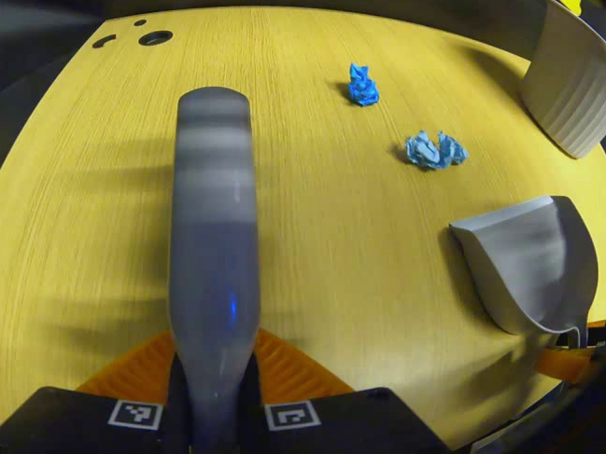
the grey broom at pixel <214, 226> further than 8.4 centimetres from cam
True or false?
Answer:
true
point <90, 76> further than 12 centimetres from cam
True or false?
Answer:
true
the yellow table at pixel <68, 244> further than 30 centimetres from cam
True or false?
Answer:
false
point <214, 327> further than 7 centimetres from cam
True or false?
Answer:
true
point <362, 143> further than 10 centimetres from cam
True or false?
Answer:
true
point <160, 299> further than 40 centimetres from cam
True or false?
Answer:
false
